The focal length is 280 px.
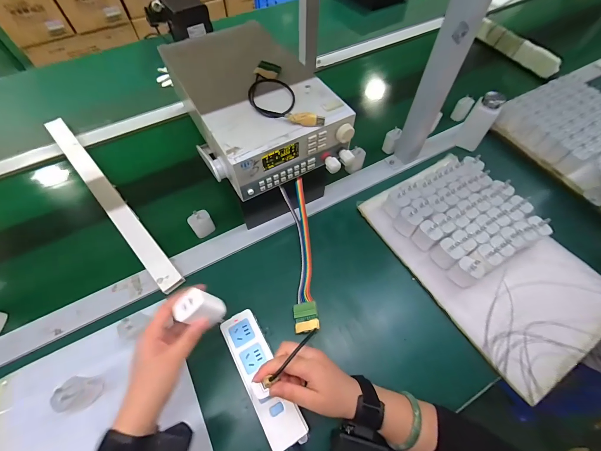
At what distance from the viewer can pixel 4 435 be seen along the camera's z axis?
0.39 metres

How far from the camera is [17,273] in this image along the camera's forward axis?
83.2 cm

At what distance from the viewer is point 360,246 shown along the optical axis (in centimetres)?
53.8

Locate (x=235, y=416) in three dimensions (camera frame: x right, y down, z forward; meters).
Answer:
(-0.096, 0.279, 0.407)

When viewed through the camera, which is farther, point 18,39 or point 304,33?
point 18,39

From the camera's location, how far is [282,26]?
1135mm

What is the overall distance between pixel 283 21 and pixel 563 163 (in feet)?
3.53

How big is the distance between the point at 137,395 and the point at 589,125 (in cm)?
98.8

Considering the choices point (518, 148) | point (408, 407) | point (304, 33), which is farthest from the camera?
point (304, 33)

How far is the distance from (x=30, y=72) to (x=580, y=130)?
1.54 meters

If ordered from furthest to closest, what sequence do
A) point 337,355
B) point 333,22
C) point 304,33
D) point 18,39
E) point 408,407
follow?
point 18,39 → point 333,22 → point 304,33 → point 337,355 → point 408,407

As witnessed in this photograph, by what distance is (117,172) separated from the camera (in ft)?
2.34

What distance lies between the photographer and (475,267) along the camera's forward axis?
0.45 meters

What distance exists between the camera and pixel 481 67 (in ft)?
3.05

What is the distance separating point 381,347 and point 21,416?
0.54 meters

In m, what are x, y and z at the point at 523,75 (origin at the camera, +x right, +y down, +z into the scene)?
(0.673, -0.454, 0.841)

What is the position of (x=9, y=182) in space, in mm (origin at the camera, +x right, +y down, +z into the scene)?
(-914, -134, 873)

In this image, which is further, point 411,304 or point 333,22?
point 333,22

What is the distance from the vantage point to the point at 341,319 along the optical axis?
1.564 feet

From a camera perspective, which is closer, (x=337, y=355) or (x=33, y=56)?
(x=337, y=355)

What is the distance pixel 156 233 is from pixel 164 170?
0.584 feet

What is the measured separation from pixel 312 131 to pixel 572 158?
59.0 cm

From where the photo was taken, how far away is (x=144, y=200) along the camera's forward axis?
755 millimetres
